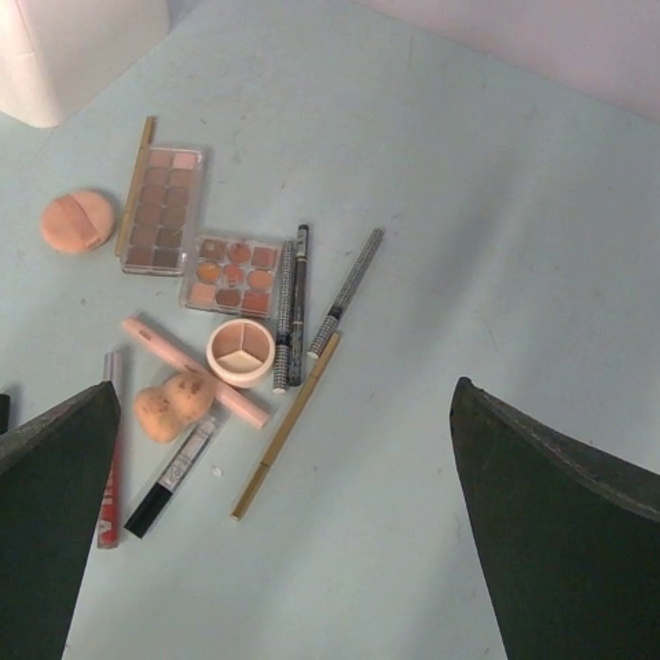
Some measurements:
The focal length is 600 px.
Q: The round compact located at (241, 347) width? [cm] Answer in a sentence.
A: The round compact located at (241, 347) is approximately 4.9 centimeters in width.
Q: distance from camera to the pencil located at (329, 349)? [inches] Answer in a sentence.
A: From the viewpoint of this photo, the pencil located at (329, 349) is 17.4 inches away.
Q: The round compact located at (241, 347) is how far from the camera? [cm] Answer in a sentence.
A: The round compact located at (241, 347) is at a depth of 42.9 centimeters.
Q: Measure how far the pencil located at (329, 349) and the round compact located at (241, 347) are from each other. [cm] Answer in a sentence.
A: The real-world distance between the pencil located at (329, 349) and the round compact located at (241, 347) is approximately 6.5 centimeters.
